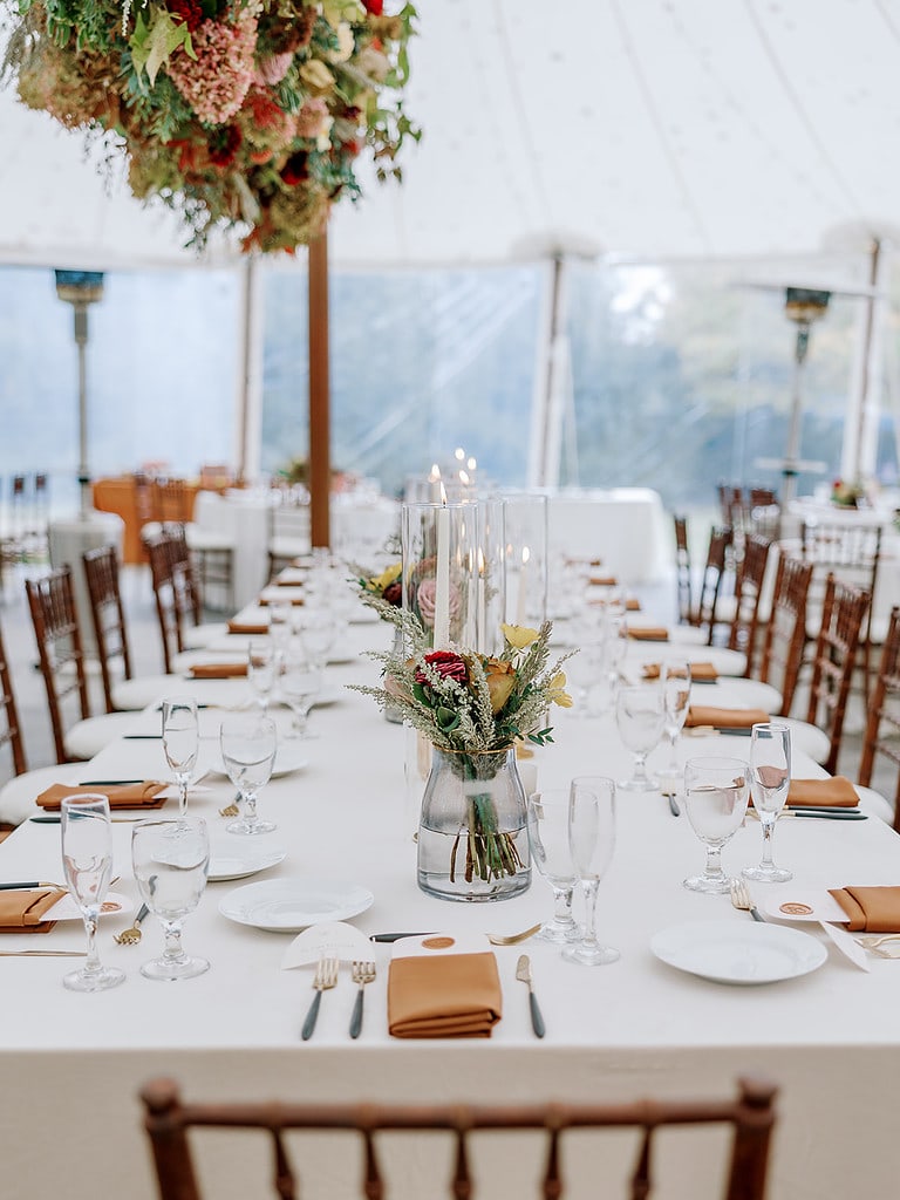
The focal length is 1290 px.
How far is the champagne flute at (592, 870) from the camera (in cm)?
150.6
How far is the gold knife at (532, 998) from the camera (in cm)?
144.6
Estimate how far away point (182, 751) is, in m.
2.119
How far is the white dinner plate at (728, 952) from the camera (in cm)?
155.9
